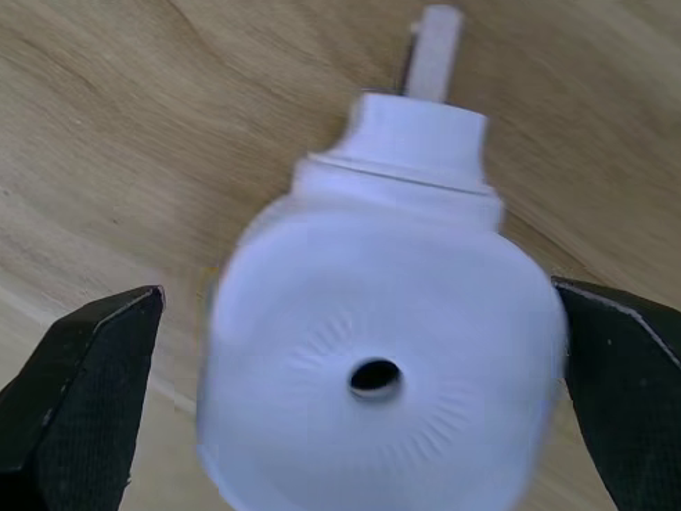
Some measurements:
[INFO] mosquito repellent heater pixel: x=384, y=371
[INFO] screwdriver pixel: No screwdriver in this image
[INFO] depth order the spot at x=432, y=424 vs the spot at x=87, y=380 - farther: The spot at x=432, y=424
